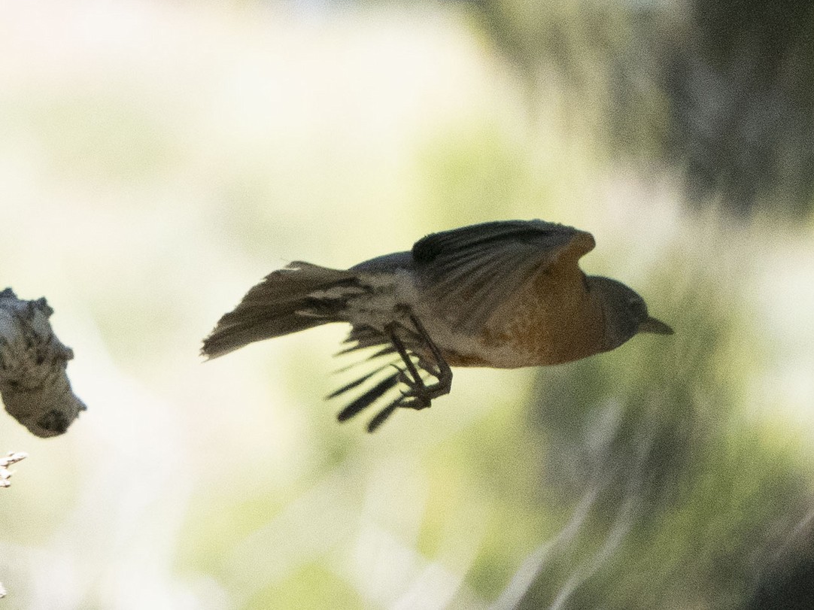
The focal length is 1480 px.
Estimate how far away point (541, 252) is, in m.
0.732
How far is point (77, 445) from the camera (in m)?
1.074
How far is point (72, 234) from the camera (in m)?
1.083
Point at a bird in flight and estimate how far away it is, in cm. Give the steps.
Position in the image: (447, 311)
Edge pixels: (205, 339), (638, 295)
Size in the image = √((638 - 205)² + (339 - 295)²) = 435 px
Physical size ≈ 22.5 cm
Distance from the camera = focal length · physical size / size in the image = 1480 · 22.5 / 435 = 76.6 cm
